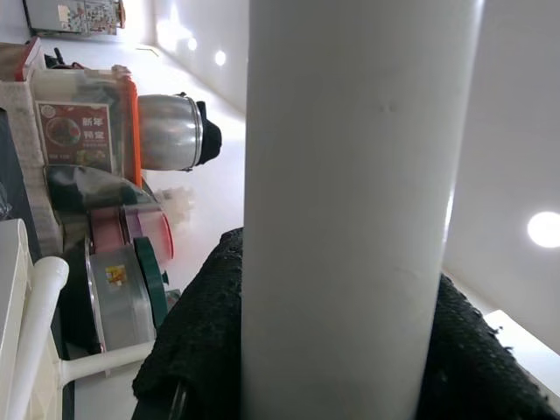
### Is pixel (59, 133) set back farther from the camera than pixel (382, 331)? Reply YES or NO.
YES.

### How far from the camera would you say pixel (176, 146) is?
Pixel (176, 146) has a depth from the camera of 133.7 cm.

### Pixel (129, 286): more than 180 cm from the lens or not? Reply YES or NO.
NO.

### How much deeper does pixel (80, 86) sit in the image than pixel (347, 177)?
The depth gap between pixel (347, 177) and the farther pixel (80, 86) is 106.0 cm.

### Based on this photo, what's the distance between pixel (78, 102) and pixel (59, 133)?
The direct distance between pixel (78, 102) and pixel (59, 133) works out to 11.1 cm.

